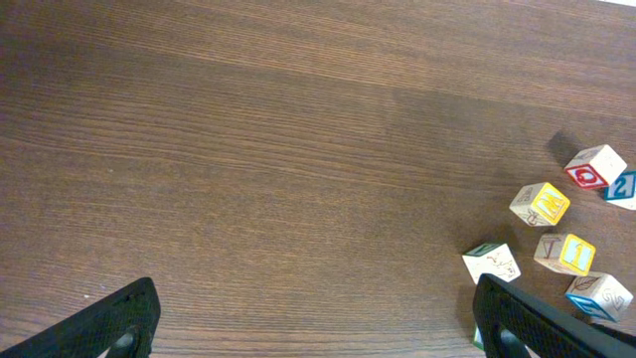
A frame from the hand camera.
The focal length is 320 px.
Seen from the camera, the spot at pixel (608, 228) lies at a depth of 0.335 meters.
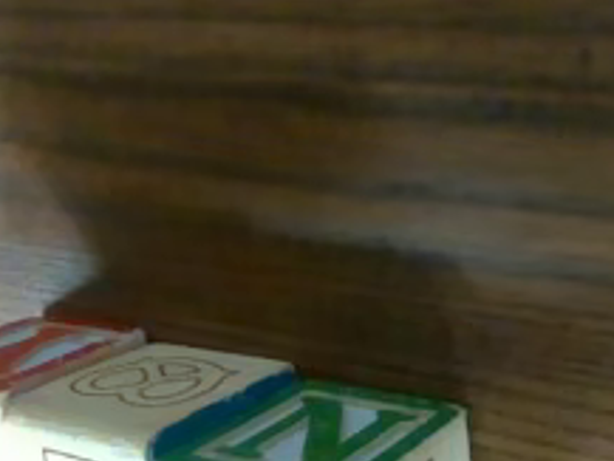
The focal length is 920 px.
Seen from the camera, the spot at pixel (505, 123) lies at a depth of 0.109 meters.
